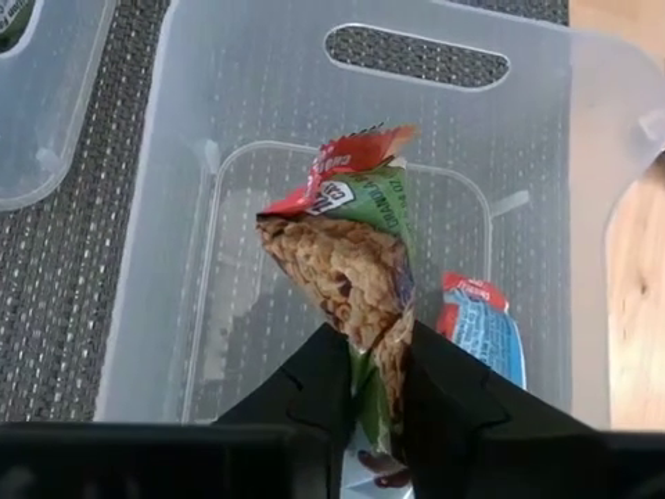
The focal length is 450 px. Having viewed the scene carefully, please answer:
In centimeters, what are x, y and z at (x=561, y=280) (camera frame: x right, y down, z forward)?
(10.4, 1.4, 20.9)

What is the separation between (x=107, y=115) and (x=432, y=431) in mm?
175

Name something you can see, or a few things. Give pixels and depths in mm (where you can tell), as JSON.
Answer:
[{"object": "blue-red bar", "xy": [481, 318], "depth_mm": 166}, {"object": "green-red granola bar", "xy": [349, 236]}]

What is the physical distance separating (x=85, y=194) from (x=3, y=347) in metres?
0.063

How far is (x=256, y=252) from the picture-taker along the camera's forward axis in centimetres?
18.1

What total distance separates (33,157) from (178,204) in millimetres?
58

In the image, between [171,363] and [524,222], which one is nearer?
[171,363]

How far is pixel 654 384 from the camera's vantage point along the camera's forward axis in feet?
0.685

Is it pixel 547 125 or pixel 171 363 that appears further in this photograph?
pixel 547 125

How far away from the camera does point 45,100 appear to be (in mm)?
170

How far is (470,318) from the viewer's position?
0.165 m

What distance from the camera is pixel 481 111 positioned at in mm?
217

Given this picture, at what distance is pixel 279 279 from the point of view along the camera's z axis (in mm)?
181

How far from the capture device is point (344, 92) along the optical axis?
0.204 m

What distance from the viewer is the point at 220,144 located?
0.186 metres

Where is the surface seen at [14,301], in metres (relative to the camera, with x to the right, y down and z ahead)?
(-0.117, 0.019, 0.158)

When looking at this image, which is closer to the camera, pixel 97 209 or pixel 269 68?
pixel 97 209

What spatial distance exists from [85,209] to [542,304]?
0.647 feet
